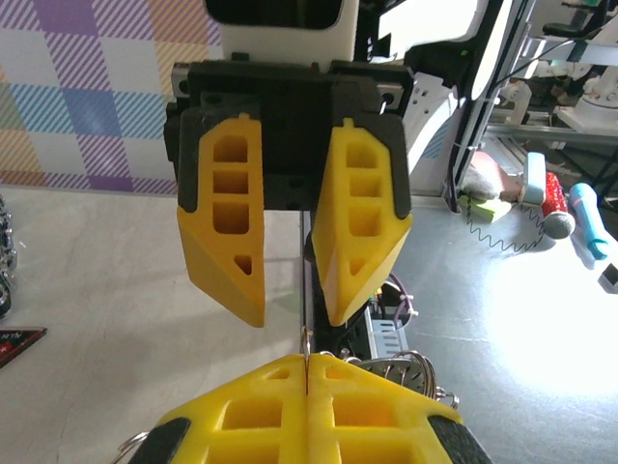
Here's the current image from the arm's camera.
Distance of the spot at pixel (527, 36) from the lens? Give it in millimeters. 586mm.
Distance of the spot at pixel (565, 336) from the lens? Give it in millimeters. 523mm.
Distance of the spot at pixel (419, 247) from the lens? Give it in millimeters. 650mm.
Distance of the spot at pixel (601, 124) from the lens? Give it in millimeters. 1055mm.
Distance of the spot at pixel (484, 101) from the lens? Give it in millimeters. 648mm.
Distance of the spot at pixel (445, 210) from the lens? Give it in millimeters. 745mm.
